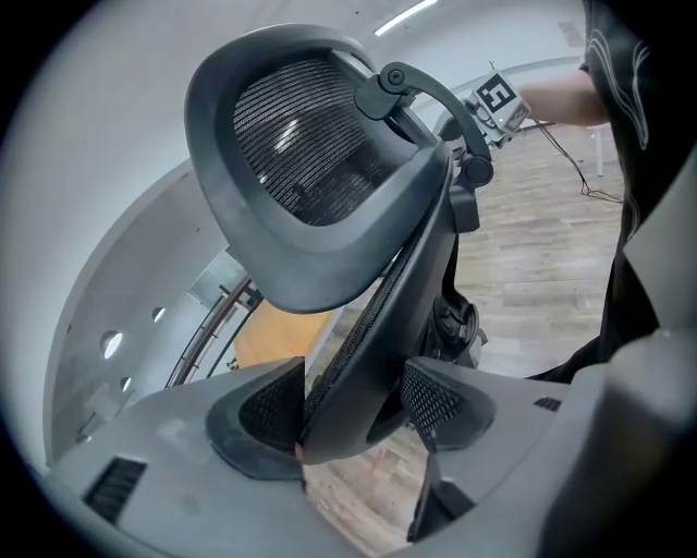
How far is point (214,278) from me, looking through this camera? Measure in meters. 5.19
How far is point (202,219) from me, looking through this camera? Measure in meters. 3.68
How far is point (203,243) from me, looking through this camera? Measure in meters. 4.22
How far is point (472,258) from me, looking through this camera? Measure in meters. 1.21
How far is point (489,304) from me, looking through this camera? Measure in meters. 0.90
How far is point (498,307) from me, looking through this camera? Measure in meters. 0.85
Distance from point (202,219) to point (489,271)? Measure in meters. 6.24
What depth does the camera see point (489,271) at? Measure in meters. 1.03
